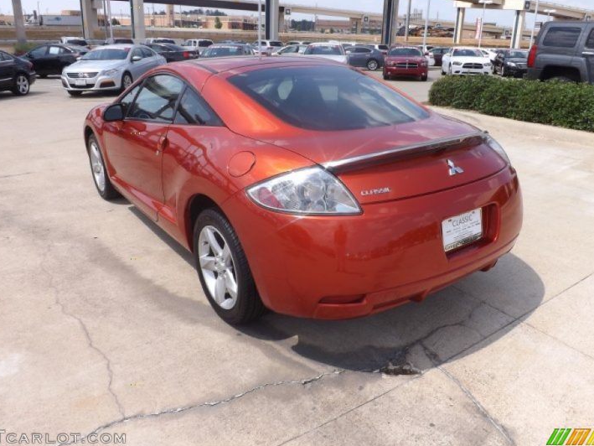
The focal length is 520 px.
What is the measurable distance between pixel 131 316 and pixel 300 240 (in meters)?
1.49

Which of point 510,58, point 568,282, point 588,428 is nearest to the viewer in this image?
point 588,428

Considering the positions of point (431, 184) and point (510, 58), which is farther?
point (510, 58)

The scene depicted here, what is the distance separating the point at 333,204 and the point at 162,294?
1723 mm

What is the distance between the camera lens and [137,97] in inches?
171

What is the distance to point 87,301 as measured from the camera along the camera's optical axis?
3.55m

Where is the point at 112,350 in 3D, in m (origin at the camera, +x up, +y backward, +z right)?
(-0.74, -3.01, -1.06)

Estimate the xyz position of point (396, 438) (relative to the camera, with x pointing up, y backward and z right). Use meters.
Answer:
(-0.98, -2.39, 0.46)

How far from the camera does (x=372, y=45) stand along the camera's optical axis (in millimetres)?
35738

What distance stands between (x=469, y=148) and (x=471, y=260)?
0.66m

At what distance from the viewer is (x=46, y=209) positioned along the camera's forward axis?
5353mm

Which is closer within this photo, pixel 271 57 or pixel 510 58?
pixel 271 57

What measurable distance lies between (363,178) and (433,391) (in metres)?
1.16

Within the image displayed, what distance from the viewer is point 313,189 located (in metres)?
2.52

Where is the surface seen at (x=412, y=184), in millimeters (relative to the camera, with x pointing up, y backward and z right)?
(192, -2619, 583)

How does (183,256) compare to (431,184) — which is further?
(183,256)

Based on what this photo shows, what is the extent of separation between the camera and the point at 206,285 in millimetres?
3349

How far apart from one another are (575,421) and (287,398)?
4.52ft

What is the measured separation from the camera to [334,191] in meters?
2.50

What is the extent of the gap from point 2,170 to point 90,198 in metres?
2.03

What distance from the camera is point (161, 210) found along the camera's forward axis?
3787mm

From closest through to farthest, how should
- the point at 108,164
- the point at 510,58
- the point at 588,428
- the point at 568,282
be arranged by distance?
the point at 588,428 < the point at 568,282 < the point at 108,164 < the point at 510,58

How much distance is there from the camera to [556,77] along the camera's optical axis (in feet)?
36.2
